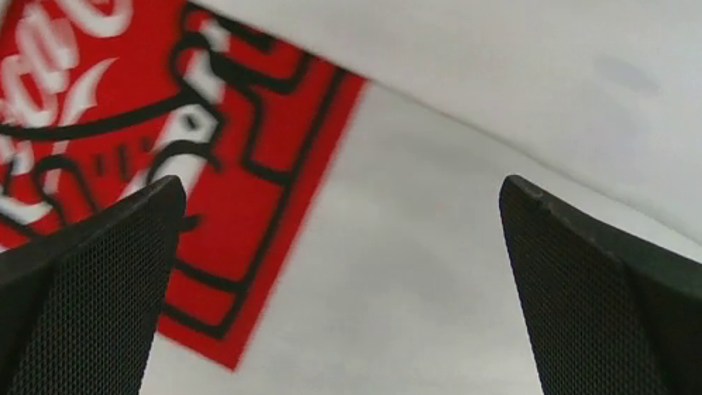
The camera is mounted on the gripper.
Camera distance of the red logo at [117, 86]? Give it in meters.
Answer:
0.267
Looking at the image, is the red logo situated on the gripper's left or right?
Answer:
left
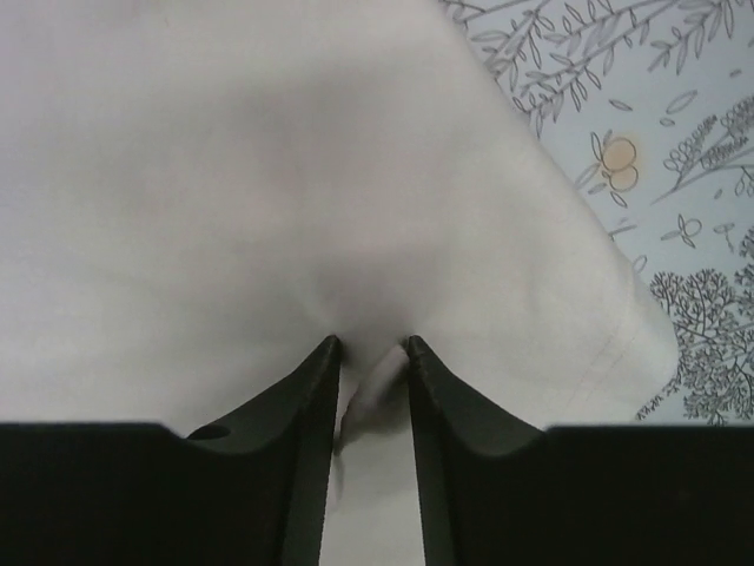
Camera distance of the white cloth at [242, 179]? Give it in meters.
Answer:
0.134
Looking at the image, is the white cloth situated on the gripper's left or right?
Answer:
left
